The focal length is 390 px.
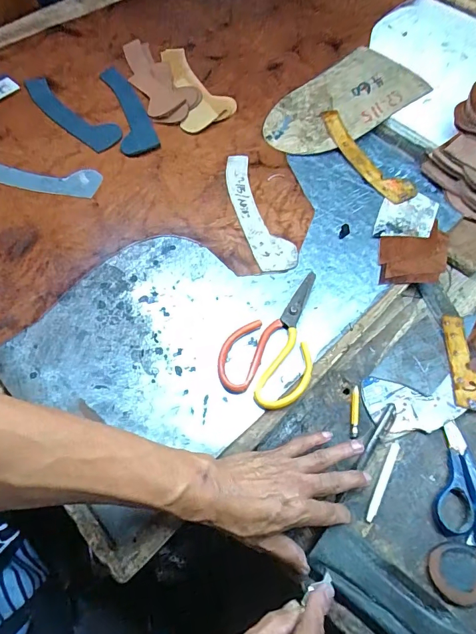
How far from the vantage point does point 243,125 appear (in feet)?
2.04

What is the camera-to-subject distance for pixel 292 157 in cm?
59.7

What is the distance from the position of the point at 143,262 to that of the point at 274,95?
1.260 ft

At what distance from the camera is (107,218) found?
1.770 ft

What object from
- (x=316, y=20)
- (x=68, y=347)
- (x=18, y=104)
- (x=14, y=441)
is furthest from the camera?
(x=316, y=20)

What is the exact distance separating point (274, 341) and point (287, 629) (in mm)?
268

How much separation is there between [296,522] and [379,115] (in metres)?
0.60

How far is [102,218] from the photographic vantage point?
54.0cm

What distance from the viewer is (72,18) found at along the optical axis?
0.74m

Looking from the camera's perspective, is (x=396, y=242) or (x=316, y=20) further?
(x=316, y=20)

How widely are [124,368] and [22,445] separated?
0.20 meters

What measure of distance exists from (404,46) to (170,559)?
1289 mm

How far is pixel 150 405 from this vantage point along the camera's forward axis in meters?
0.42

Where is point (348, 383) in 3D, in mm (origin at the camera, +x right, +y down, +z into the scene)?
(132, 79, 472)

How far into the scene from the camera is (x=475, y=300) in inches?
20.56

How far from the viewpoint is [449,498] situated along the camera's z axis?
41.2 cm

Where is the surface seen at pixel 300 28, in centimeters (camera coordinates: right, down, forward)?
(11.2, -51.6, 70.4)

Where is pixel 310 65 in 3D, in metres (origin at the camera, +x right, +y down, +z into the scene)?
(0.126, -0.434, 0.679)

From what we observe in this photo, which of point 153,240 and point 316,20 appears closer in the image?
point 153,240

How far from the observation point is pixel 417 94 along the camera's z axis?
62.8cm

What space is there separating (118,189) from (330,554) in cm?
52.0

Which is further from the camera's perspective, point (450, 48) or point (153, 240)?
point (450, 48)

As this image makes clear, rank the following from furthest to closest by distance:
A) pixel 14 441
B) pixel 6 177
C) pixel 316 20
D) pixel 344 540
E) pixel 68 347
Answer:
1. pixel 316 20
2. pixel 6 177
3. pixel 68 347
4. pixel 344 540
5. pixel 14 441
